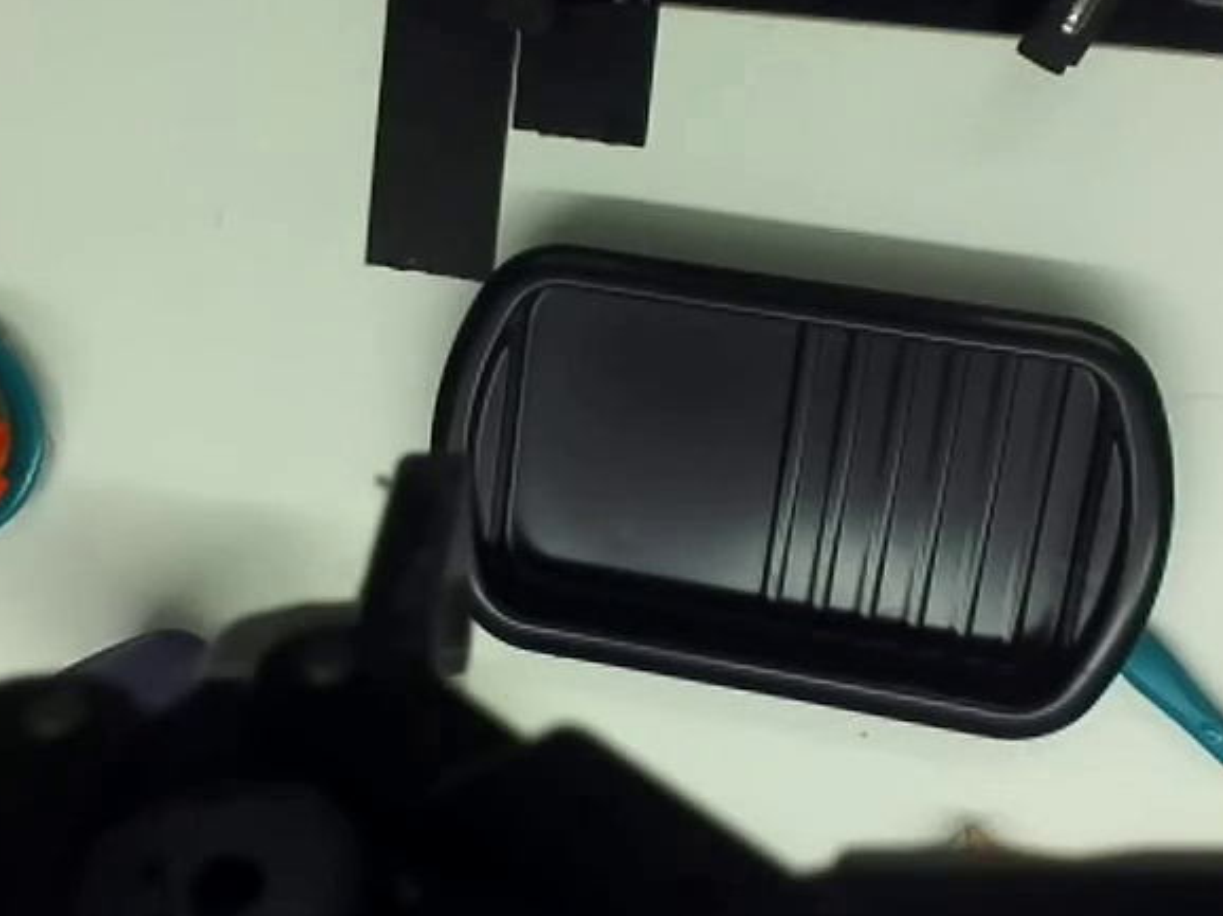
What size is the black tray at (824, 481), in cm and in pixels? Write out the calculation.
True size ≈ 25.8 cm
Edges: (437, 439), (1165, 548)
Size in the image = √((1165 - 437)² + (548 - 439)²) = 736 px
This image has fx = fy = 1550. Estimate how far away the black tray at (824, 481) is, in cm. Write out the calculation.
Depth = focal length · true size / size in the image = 1550 · 25.8 / 736 = 54.3 cm
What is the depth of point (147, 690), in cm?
58.4
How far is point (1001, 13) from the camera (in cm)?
53.6
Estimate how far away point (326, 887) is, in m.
0.116
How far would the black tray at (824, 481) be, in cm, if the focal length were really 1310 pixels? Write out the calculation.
Depth = focal length · true size / size in the image = 1310 · 25.8 / 736 = 45.9 cm
